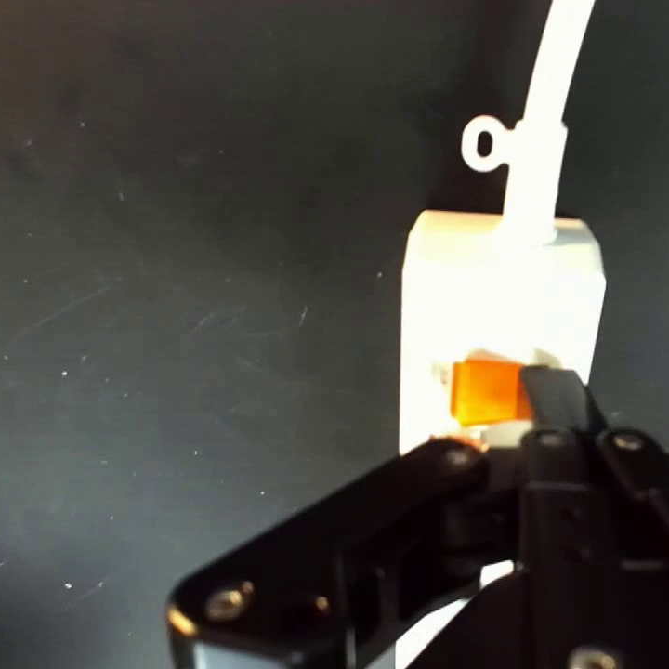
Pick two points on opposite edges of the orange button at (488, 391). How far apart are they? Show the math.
Physical size ≈ 1.8 cm
Edge pixels: (485, 356), (492, 424)
Apparent size = √((492 − 485)² + (424 − 356)²) = 68 px
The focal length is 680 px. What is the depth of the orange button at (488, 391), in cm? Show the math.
Distance from the camera = focal length × physical size ÷ apparent size = 680 × 1.8 ÷ 68 = 18.0 cm
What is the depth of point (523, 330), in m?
0.174
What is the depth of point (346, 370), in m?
0.228
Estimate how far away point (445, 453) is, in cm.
11.9
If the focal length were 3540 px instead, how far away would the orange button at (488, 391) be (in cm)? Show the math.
Distance from the camera = focal length × physical size ÷ apparent size = 3540 × 1.8 ÷ 68 = 93.7 cm
